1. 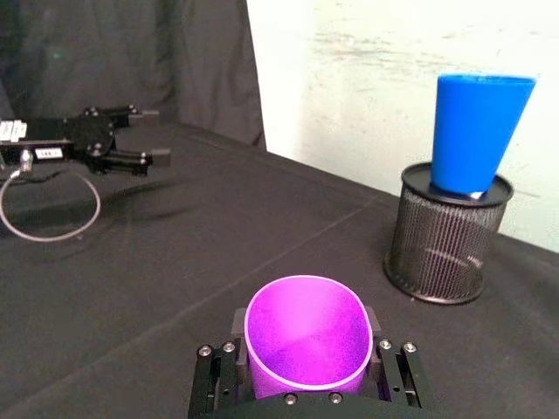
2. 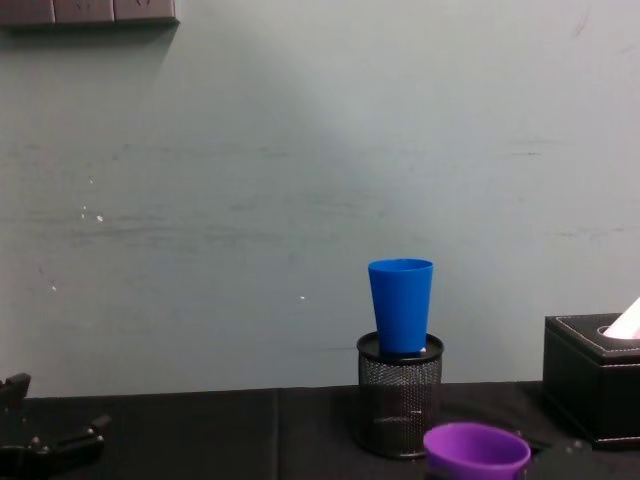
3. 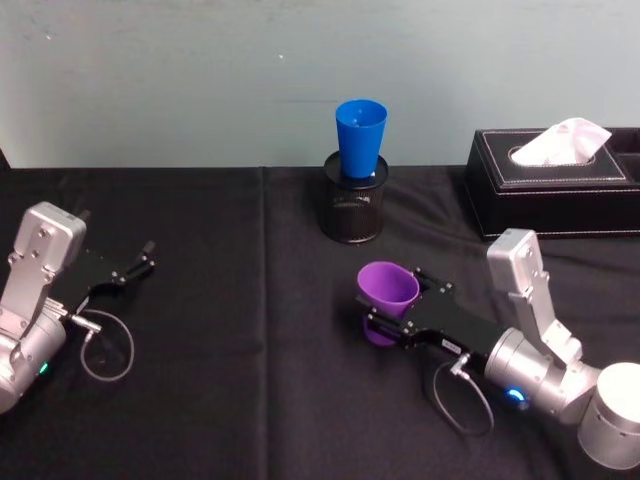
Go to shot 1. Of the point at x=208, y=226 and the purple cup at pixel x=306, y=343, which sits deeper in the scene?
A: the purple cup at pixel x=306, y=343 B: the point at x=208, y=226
B
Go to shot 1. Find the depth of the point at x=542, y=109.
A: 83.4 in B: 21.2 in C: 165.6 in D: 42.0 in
B
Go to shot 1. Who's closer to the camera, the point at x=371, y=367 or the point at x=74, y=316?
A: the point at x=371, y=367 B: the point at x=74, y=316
A
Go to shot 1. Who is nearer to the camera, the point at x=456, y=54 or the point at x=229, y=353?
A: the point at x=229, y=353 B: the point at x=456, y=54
A
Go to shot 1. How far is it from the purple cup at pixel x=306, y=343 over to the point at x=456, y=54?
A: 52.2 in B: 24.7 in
B
